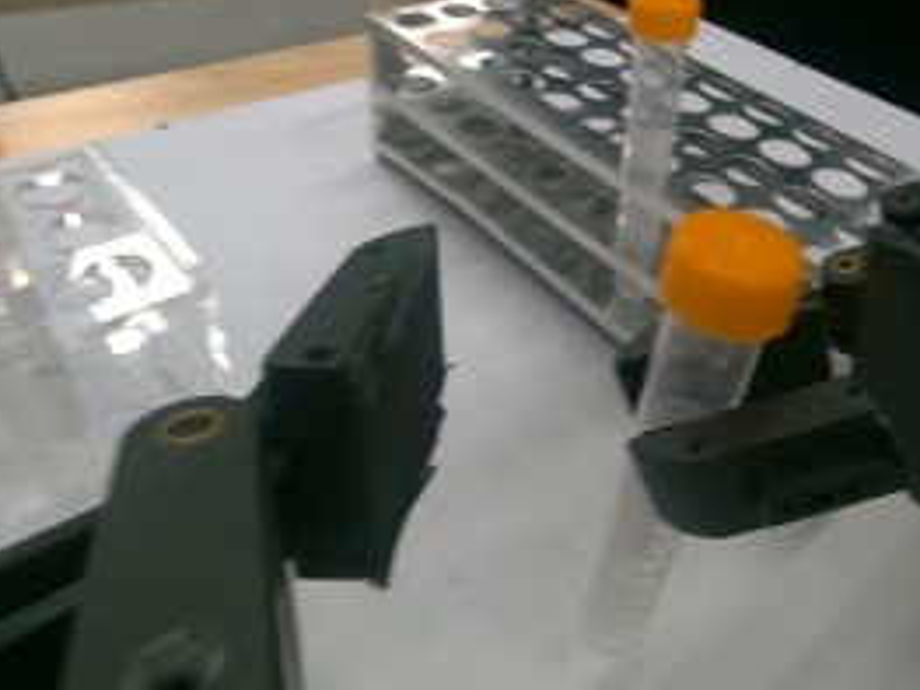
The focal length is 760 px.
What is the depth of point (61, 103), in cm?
41.9
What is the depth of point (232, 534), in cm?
5.8
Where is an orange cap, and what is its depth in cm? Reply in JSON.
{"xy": [736, 260], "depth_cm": 11.2}
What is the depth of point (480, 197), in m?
0.327
